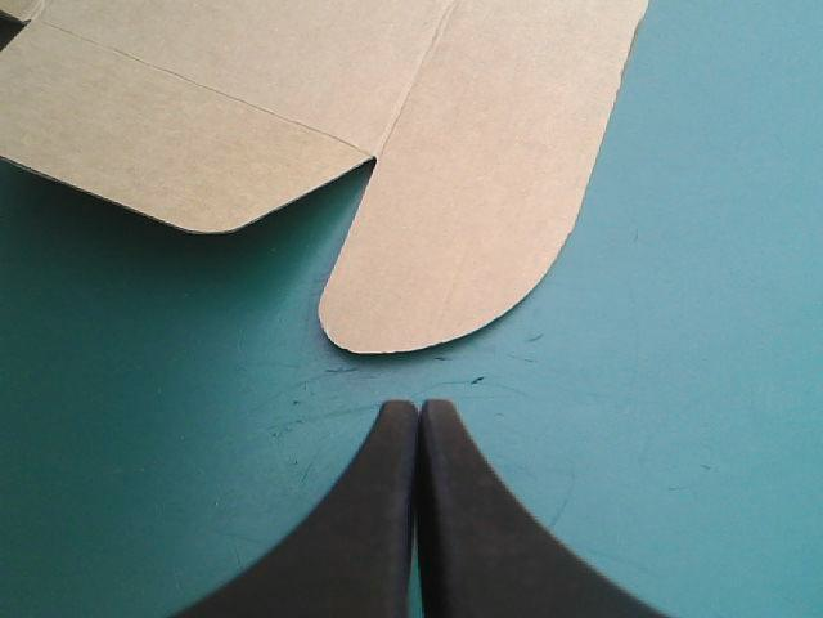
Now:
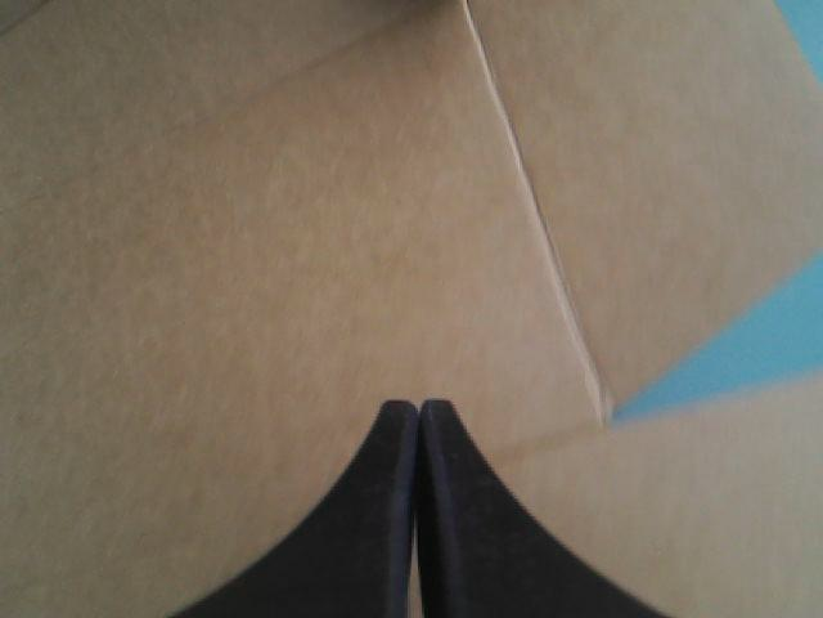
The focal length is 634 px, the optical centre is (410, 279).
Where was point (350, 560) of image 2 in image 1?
on the gripper
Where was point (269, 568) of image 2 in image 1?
on the gripper
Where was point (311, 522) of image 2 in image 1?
on the gripper
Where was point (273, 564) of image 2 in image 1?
on the gripper
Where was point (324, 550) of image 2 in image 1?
on the gripper
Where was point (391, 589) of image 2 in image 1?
on the gripper
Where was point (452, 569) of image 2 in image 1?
on the gripper
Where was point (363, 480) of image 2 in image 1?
on the gripper
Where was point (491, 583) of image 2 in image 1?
on the gripper
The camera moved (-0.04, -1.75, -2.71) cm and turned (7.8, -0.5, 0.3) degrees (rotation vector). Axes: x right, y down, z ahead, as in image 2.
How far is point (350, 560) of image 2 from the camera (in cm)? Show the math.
Same point in image 1: it moves with the camera, so can't triangulate
Depth by eye ≈ 7.0 cm
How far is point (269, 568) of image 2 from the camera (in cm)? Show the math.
Same point in image 1: it moves with the camera, so can't triangulate
Depth by eye ≈ 6.8 cm
